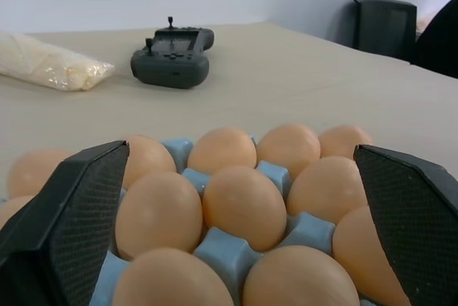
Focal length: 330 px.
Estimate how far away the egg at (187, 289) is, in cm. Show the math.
Real size ≈ 3.9 cm
Endpoints: (115, 289), (227, 289)
Size in pixels = 227 - 115 = 112 px
Distance = focal length · real size / size in pixels = 330 · 3.9 / 112 = 11.5 cm
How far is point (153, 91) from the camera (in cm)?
40.3
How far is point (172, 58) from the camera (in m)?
0.394
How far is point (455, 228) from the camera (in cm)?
6.1
